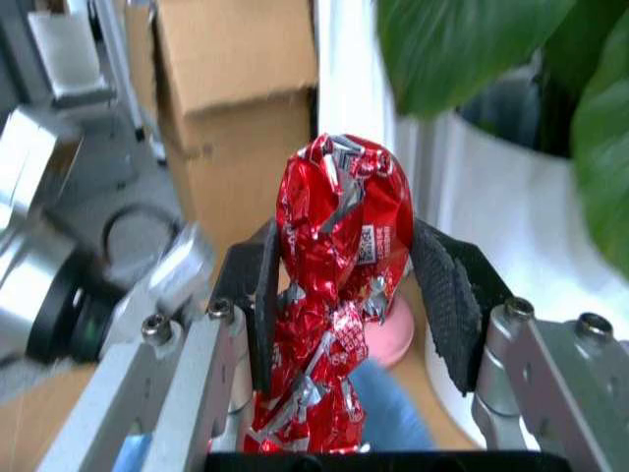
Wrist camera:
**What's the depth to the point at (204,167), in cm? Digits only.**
77.1

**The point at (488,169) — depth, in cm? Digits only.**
42.0

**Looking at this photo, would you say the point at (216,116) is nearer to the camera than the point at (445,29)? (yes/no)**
No.

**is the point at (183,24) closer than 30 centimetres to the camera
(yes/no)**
No.

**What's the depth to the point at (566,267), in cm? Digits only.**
38.1

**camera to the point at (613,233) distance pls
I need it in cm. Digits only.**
27.2

